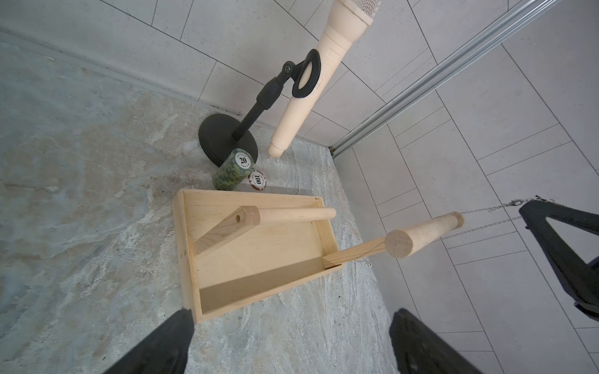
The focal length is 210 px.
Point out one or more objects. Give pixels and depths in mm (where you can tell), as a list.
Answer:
- necklace (517,203)
- stand (189,260): 225 mm

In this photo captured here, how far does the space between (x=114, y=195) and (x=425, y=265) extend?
646 millimetres

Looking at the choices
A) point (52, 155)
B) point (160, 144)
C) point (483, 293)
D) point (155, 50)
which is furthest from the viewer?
point (483, 293)

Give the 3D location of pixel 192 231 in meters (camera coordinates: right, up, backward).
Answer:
(-0.143, -0.056, -0.276)

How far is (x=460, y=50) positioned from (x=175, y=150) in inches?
24.30

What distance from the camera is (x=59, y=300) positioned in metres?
0.175

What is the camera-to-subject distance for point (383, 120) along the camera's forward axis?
63.2 centimetres

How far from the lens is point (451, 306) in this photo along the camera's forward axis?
1.667 feet

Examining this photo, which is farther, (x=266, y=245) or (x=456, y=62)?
(x=456, y=62)

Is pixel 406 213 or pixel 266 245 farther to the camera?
pixel 406 213

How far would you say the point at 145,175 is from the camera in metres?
0.267

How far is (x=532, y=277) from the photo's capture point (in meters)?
0.433

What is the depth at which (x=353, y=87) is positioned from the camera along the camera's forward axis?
50.4cm

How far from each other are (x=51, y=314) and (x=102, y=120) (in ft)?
0.672

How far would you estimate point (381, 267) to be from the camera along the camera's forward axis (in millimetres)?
613

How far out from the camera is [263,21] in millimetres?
335

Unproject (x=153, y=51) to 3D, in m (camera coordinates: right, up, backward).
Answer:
(-0.227, 0.196, -0.328)

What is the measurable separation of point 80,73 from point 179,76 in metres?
0.129
